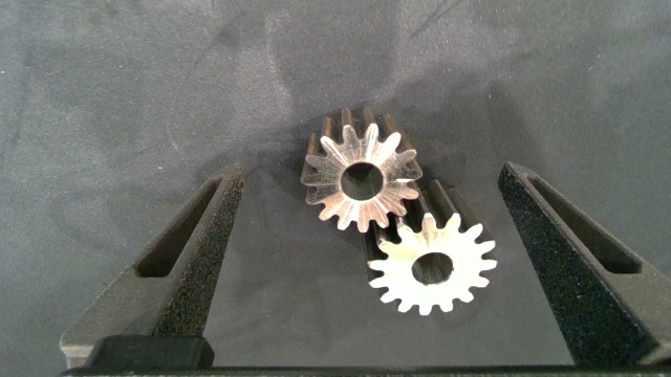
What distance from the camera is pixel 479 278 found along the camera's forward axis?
13.3 cm

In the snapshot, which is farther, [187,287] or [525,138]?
[525,138]

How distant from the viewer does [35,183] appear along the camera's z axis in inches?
5.72

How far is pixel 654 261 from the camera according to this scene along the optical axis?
17.0 centimetres

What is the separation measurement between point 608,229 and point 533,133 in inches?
2.69

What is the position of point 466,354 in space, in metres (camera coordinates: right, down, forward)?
(0.074, 0.098, 0.200)

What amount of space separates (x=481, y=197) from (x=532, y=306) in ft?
0.26

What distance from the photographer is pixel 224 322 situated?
0.19 m

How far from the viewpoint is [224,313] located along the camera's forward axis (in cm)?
18.3

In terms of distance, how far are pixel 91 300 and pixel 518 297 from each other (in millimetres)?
225

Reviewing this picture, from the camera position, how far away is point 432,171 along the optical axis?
14.5cm

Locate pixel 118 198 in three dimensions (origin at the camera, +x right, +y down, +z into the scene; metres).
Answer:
(-0.098, 0.004, 0.149)

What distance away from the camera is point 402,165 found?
11.7 cm

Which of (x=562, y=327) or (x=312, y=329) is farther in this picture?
(x=312, y=329)

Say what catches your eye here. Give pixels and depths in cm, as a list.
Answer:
- larger gear (360,180): 12.9 cm

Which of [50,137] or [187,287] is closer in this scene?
[187,287]

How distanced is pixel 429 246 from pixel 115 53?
0.439 feet

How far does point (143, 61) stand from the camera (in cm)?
12.3
